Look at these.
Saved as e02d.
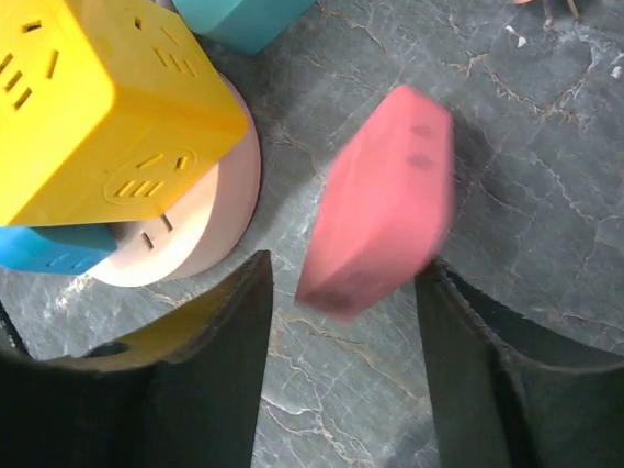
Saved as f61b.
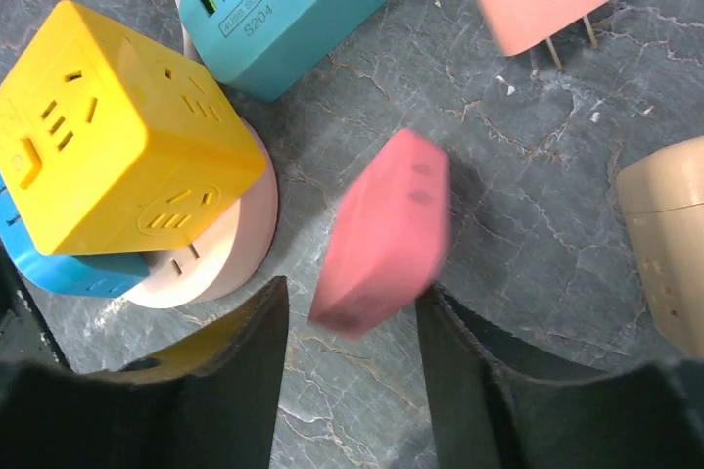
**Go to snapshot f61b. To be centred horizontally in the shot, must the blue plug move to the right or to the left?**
right

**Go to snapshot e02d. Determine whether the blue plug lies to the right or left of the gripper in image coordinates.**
left

